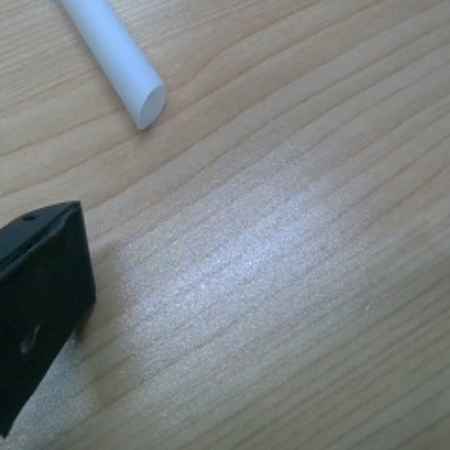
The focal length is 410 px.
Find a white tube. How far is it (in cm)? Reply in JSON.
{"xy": [119, 60], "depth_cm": 11.2}
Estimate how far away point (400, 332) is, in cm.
9.5
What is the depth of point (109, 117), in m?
0.116
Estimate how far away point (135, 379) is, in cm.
9.0
